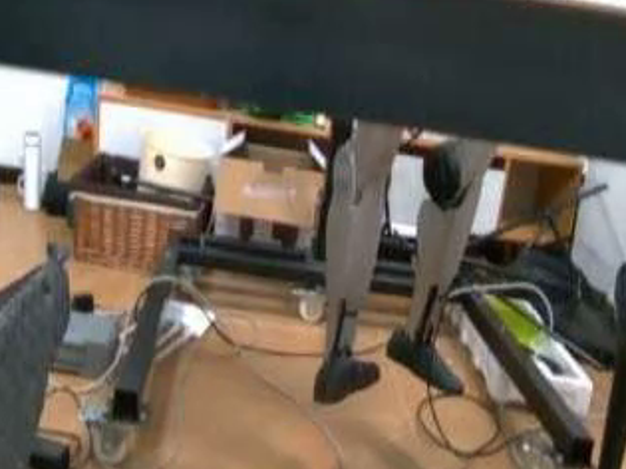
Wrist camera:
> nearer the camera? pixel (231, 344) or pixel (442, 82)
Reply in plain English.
Looks like pixel (442, 82).
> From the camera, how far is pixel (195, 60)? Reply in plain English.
0.23 meters.
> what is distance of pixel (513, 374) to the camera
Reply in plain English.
That's 1.69 meters.
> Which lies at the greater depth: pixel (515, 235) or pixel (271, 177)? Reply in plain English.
Looks like pixel (515, 235).
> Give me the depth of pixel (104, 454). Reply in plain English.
About 1.31 meters.
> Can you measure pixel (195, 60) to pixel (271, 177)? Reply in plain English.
Somewhere around 1.91 meters.
